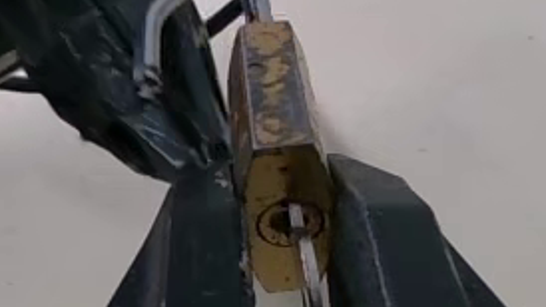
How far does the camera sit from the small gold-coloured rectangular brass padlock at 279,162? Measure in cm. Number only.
8.9
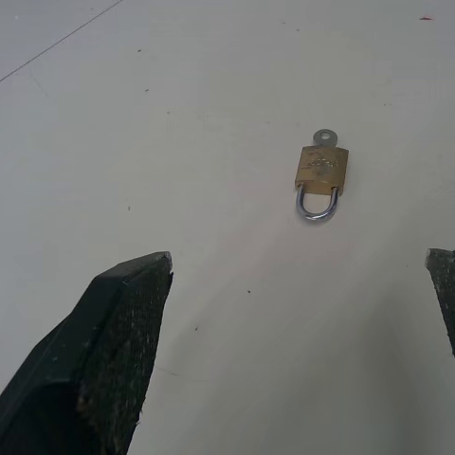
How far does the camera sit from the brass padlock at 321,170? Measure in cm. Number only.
17.3
